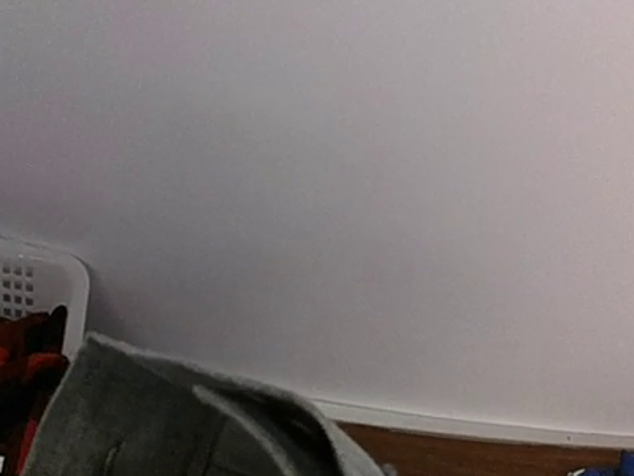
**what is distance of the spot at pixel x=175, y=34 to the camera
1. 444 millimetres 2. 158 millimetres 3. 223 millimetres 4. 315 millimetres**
4

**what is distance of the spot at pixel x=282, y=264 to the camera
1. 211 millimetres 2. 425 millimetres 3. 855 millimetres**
2

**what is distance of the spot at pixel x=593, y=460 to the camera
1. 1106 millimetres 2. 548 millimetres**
2

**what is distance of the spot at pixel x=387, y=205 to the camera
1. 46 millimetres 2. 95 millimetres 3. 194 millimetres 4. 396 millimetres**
4

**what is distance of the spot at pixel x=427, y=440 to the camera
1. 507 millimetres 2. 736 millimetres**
1

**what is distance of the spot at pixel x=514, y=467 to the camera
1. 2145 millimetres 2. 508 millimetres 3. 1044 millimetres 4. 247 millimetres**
2

